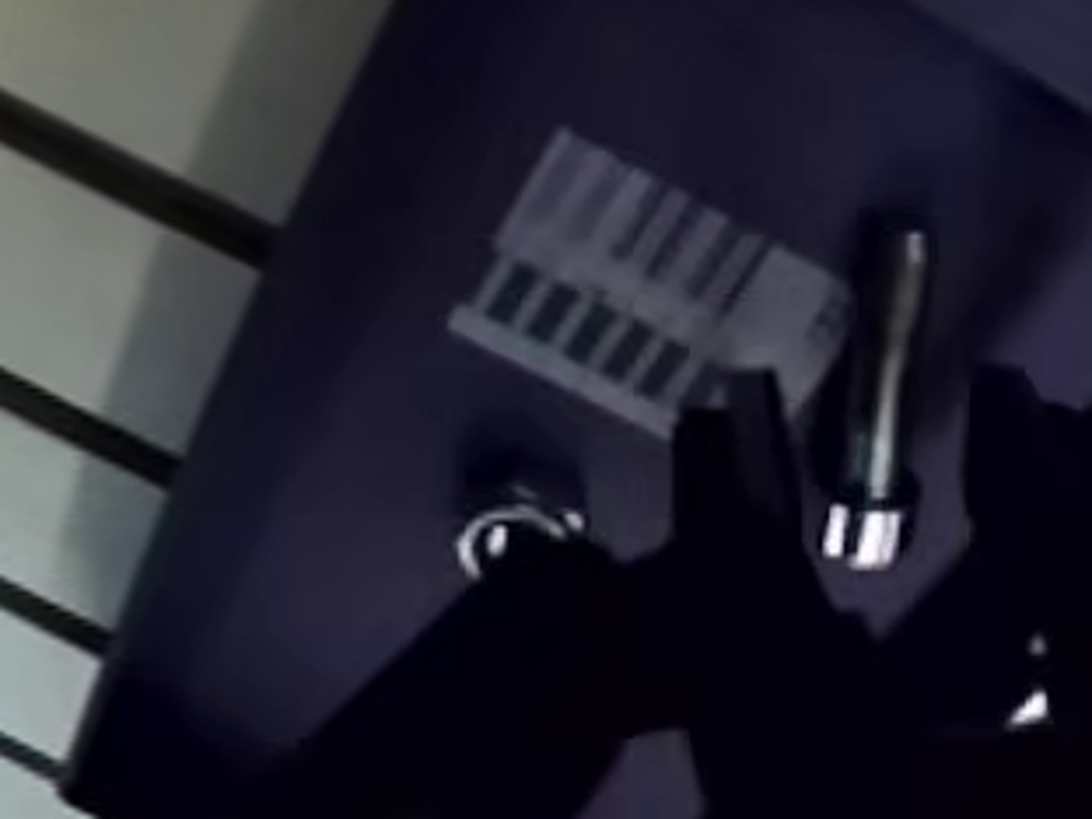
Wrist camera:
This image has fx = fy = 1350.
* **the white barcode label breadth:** 5.0 centimetres
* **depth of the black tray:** 17.1 centimetres
